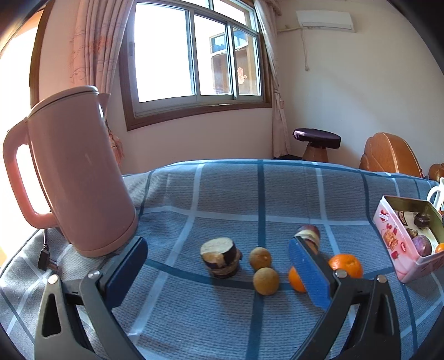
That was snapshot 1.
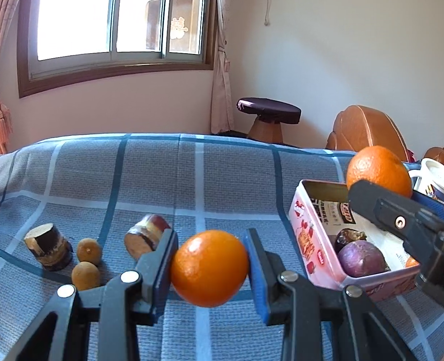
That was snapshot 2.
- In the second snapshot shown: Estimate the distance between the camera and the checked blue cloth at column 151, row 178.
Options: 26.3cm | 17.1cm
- 26.3cm
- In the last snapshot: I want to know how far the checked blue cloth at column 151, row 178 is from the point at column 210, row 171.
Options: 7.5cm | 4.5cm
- 7.5cm
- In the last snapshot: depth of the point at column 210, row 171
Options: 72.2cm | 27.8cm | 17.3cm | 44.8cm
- 27.8cm
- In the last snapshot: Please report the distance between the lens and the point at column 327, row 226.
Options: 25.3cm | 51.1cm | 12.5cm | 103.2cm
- 25.3cm
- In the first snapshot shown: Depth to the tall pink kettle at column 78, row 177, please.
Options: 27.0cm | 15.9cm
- 15.9cm
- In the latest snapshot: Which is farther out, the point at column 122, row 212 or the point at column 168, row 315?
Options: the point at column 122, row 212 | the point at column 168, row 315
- the point at column 122, row 212
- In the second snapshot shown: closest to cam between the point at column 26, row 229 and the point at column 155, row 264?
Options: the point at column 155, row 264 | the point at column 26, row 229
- the point at column 155, row 264
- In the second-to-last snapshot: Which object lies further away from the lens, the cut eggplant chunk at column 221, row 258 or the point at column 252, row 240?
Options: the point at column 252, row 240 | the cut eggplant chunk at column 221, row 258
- the point at column 252, row 240
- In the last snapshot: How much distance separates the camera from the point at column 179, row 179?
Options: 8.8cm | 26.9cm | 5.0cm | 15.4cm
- 26.9cm
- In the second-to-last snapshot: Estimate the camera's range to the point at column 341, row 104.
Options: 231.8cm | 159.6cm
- 159.6cm
